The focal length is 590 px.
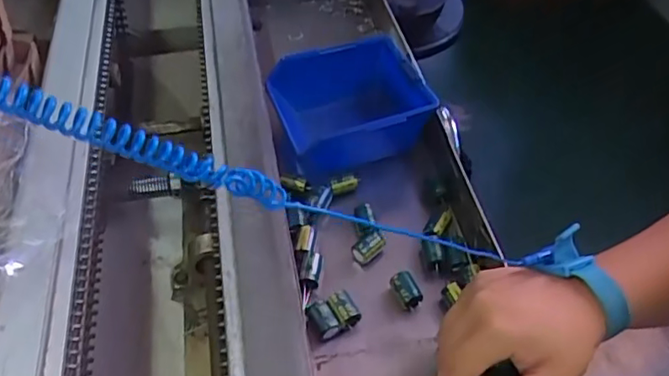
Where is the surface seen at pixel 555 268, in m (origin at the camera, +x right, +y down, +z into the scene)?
(0.144, 0.052, 0.384)

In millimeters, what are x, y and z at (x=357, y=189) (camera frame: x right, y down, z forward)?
(21, 1, 525)

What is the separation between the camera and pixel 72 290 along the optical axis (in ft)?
1.33

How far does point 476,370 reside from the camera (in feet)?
1.13

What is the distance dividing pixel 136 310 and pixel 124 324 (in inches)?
0.77

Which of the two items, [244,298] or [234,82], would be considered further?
[234,82]

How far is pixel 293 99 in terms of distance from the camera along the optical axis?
574 millimetres

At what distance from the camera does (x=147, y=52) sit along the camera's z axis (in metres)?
0.75

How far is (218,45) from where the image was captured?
0.58 metres

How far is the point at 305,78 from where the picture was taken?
0.56 m

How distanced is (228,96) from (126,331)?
8.61 inches

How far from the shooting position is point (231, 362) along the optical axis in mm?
364

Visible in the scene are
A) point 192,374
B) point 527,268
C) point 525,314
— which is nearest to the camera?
point 525,314

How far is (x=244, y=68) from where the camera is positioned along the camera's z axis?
57.6 cm

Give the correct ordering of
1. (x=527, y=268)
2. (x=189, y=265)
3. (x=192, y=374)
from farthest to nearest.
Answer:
(x=189, y=265)
(x=192, y=374)
(x=527, y=268)

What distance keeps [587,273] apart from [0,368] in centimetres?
36.9

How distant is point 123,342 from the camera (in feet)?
1.57

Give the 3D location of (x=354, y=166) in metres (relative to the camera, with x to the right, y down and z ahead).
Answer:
(0.018, -0.020, 0.539)

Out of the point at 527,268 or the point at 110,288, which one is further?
the point at 110,288

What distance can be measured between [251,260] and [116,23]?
451 millimetres

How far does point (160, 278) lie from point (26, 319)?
169mm

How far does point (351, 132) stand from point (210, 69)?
17.2cm

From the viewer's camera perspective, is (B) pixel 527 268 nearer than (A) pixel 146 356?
Yes
